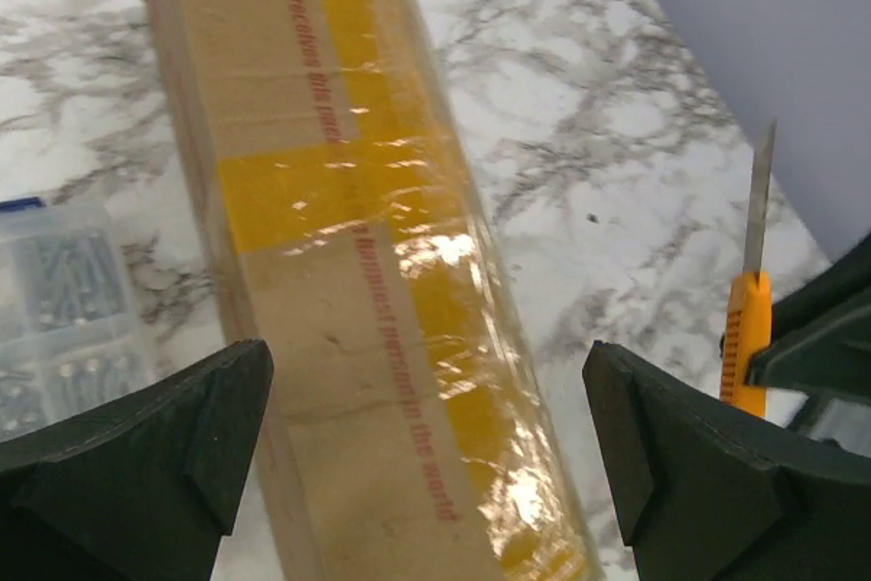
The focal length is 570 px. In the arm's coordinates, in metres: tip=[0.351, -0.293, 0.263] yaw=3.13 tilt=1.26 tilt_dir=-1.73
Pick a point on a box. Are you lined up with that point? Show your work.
Box: pixel (421, 500)
Going straight down, the gripper lands at: (336, 407)
Gap right in the image ≈ 0.039 m
Gap up in the image ≈ -0.037 m
Image right, in the arm's axes = (cos(yaw), sin(yaw)) = (cos(3.13), sin(3.13)) = (-1.000, 0.012)
Image up, in the arm's axes = (-sin(yaw), cos(yaw)) = (-0.012, -1.000)
Move = gap right × image right + gap up × image up = 0.039 × (-1.000, 0.012) + (-0.037) × (-0.012, -1.000) = (-0.039, 0.037) m
New position = tip + move = (0.351, -0.293) + (-0.039, 0.037) = (0.312, -0.256) m
Distance to move = √((-0.039)² + 0.037²) = 0.054 m
Lined up (within 0.02 m)? 0.054 ≥ 0.02, so no
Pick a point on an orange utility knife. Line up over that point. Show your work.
Orange utility knife: pixel (747, 336)
Going straight down, the gripper lands at: (336, 407)
Gap right in the image ≈ 0.153 m
Gap up in the image ≈ 0.027 m
Image right, in the arm's axes = (cos(yaw), sin(yaw)) = (cos(3.13), sin(3.13)) = (-1.000, 0.012)
Image up, in the arm's axes = (-sin(yaw), cos(yaw)) = (-0.012, -1.000)
Move = gap right × image right + gap up × image up = 0.153 × (-1.000, 0.012) + 0.027 × (-0.012, -1.000) = (-0.153, -0.025) m
New position = tip + move = (0.351, -0.293) + (-0.153, -0.025) = (0.198, -0.318) m
Distance to move = √((-0.153)² + (-0.025)²) = 0.155 m
Lined up to begin with (within 0.02 m)? 0.155 ≥ 0.02, so no
